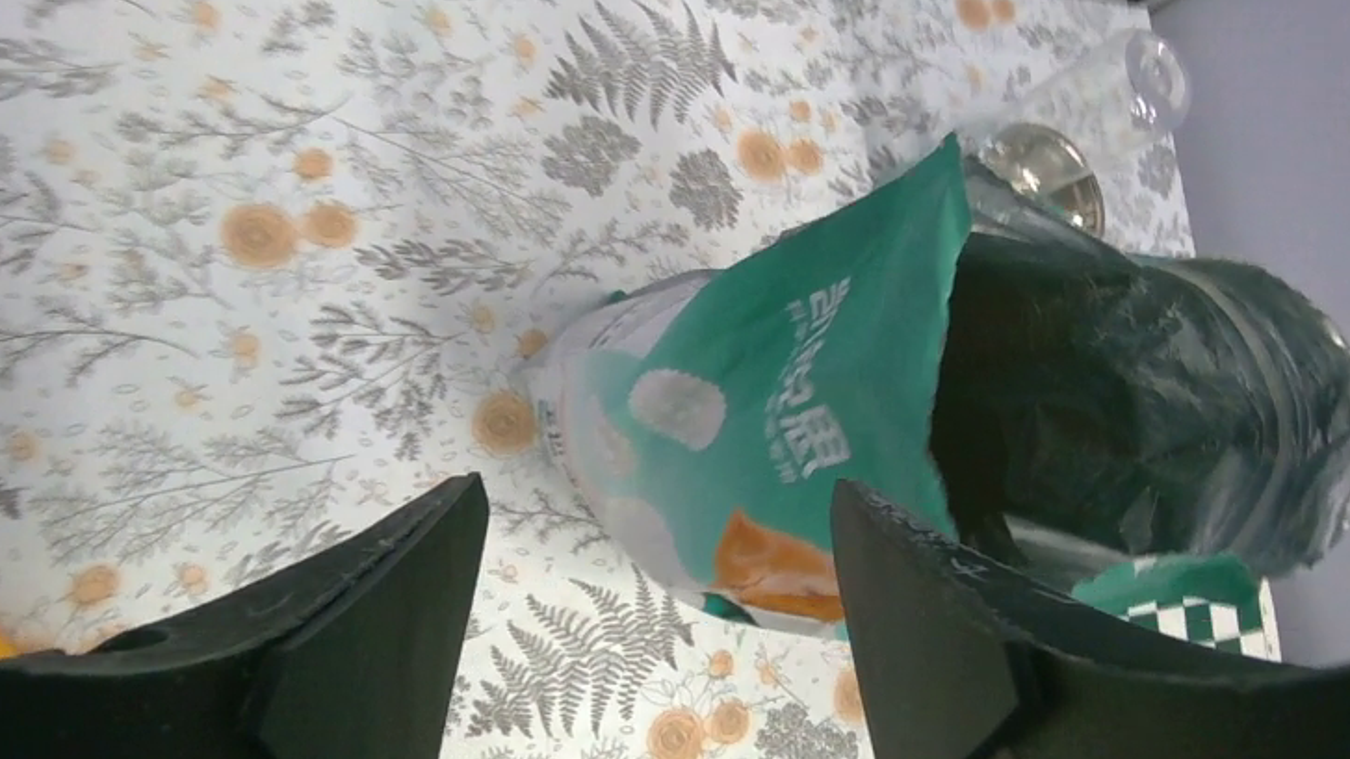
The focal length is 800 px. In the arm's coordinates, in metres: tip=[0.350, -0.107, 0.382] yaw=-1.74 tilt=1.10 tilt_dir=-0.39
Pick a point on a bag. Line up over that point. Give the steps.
Bag: at (736, 388)
Spot straight below the gripper: (420, 523)
Offset right in the image: about 0.051 m
Offset up in the image: about 0.035 m
Image right, in the arm's axes = (cos(yaw), sin(yaw)) = (cos(-1.74), sin(-1.74)) = (-0.168, -0.986)
Image up, in the arm's axes = (-sin(yaw), cos(yaw)) = (0.986, -0.168)
Move = offset right * image right + offset up * image up = 0.051 * (-0.168, -0.986) + 0.035 * (0.986, -0.168) = (0.026, -0.056) m
Target = tip + move = (0.350, -0.107) + (0.026, -0.056) = (0.376, -0.163) m
Length of the move = sqrt(0.026^2 + (-0.056)^2) = 0.062 m
Lined up already (within 0.02 m)? 0.062 >= 0.02, so no
